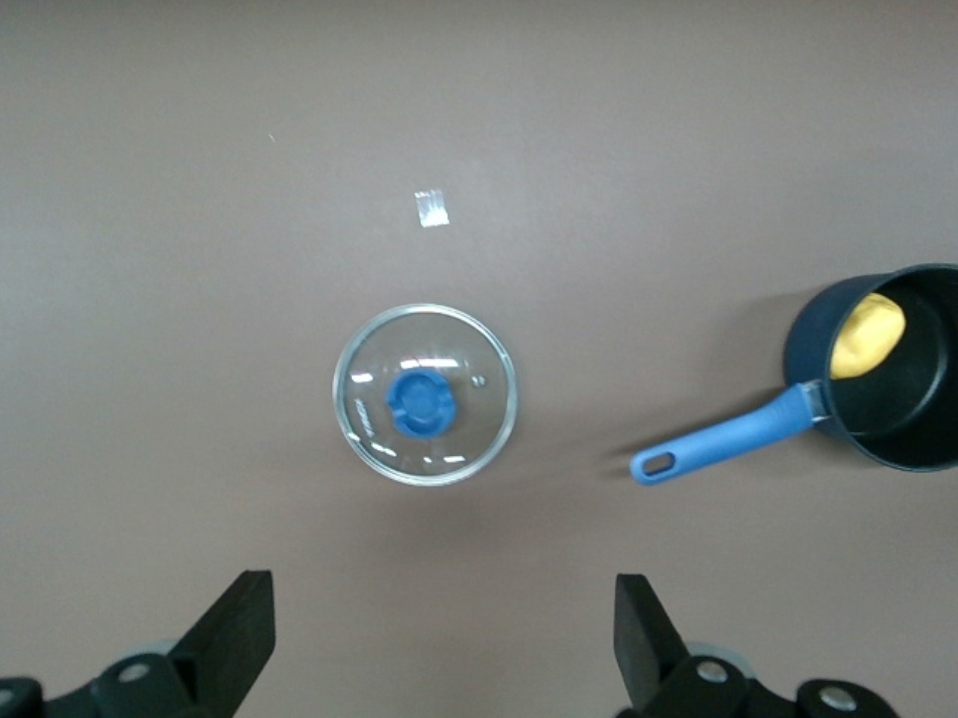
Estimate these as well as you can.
To be level with the blue knob @ <421, 400>, the gripper must still advance 33 cm.
Relative to my fingers, the blue knob @ <421, 400> is on my left.
Along the gripper's pointing direction, the long blue handle @ <786, 415> lies ahead of the fingertips by 30 cm.
The horizontal offset in the image from the tool tip to the long blue handle @ <786, 415> is 25 cm to the right.
